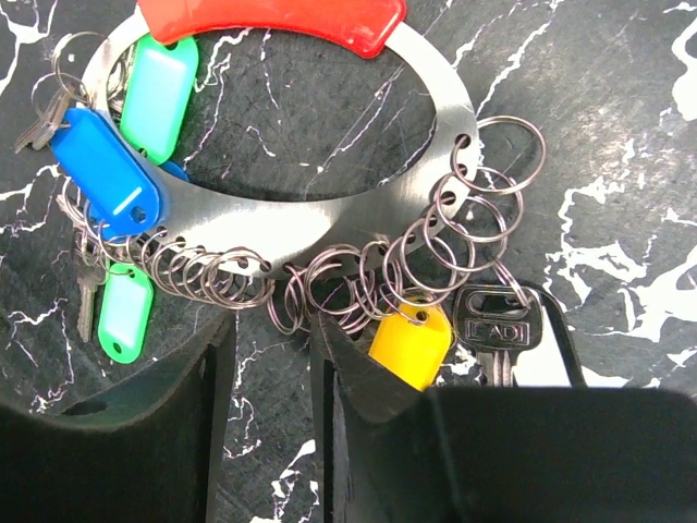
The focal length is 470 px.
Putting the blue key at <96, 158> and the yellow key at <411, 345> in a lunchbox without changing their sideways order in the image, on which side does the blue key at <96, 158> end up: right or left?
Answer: Left
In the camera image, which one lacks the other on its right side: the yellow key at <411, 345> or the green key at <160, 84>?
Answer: The yellow key
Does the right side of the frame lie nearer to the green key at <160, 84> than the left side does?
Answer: No
